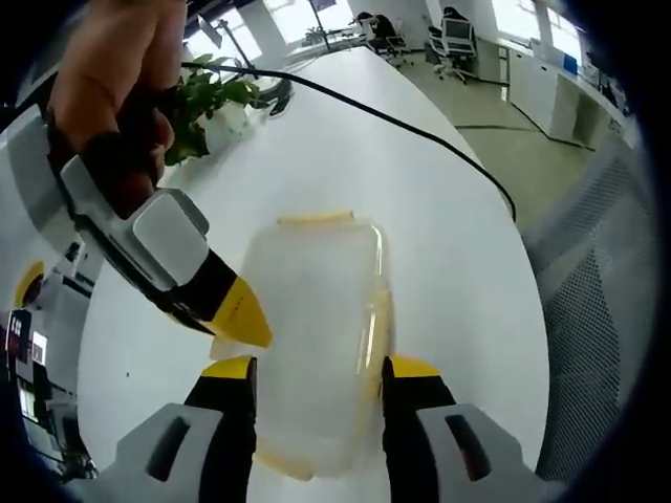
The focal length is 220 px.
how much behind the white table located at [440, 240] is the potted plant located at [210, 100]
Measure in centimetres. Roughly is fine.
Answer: 17 cm.
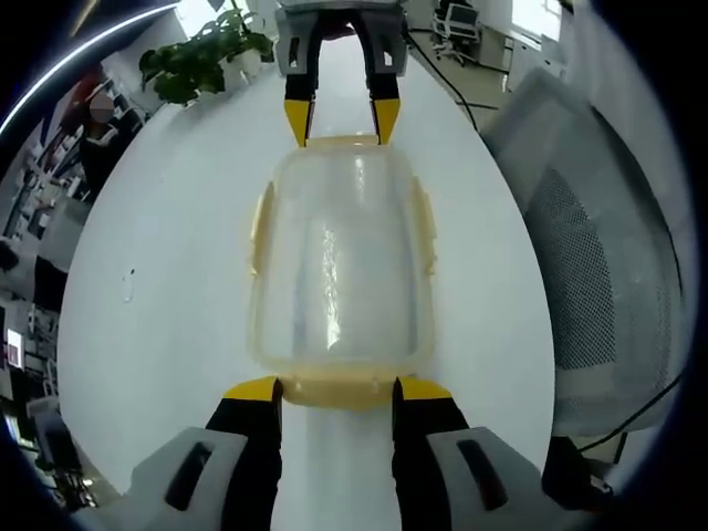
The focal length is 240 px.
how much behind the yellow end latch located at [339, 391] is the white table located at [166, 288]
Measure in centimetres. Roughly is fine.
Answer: 15 cm.
